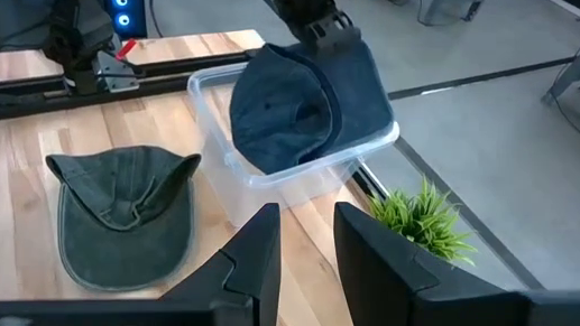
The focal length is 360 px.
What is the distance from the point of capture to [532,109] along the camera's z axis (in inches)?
106.47

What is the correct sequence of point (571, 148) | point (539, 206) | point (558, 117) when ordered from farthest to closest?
point (558, 117), point (571, 148), point (539, 206)

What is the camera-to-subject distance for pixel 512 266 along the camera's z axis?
66.63 inches

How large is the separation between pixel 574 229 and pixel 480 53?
5.887 feet

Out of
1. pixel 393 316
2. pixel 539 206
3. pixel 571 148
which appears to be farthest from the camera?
pixel 571 148

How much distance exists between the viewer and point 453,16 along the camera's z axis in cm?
350.1

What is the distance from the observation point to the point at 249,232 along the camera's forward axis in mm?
84

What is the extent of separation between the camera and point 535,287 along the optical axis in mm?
1639

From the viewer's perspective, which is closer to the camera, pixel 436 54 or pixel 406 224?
pixel 406 224

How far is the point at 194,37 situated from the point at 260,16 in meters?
2.147

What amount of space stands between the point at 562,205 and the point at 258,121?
88.60 inches

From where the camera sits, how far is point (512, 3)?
4102 millimetres

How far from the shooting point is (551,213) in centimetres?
199.0

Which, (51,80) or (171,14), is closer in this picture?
(51,80)

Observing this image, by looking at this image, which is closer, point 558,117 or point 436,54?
point 558,117

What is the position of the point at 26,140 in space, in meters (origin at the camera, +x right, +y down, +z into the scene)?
(-0.405, -0.035, 0.543)

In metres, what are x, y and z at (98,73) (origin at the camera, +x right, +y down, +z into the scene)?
(-0.329, -0.154, 0.610)

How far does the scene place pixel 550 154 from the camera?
236.4 cm

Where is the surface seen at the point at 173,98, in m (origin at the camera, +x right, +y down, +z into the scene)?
(-0.220, -0.123, 0.679)

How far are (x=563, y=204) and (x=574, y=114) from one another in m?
1.096

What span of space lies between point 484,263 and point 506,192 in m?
0.573

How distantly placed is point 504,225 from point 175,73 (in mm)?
1810

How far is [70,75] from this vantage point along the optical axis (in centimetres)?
58.2
